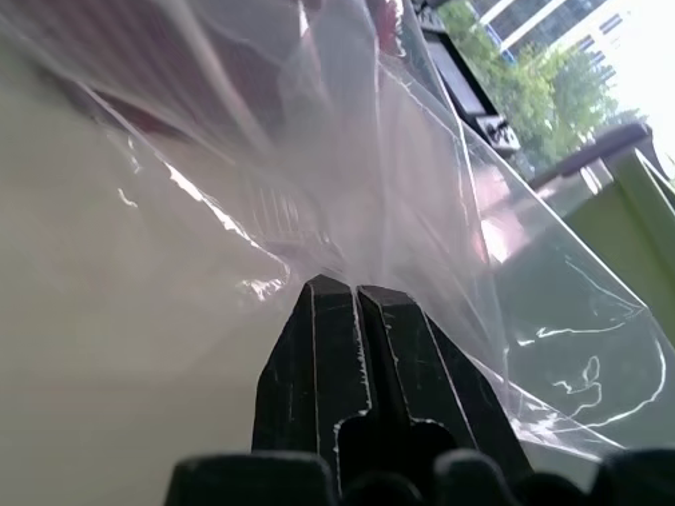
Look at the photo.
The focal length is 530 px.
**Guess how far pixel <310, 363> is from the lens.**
About 70 millimeters.

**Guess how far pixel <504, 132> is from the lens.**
About 530 millimeters.

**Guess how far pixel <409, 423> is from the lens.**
About 64 millimeters.

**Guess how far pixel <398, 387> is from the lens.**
About 67 millimeters.

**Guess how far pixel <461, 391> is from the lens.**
About 69 millimeters.

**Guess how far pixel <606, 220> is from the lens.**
About 254 millimeters.

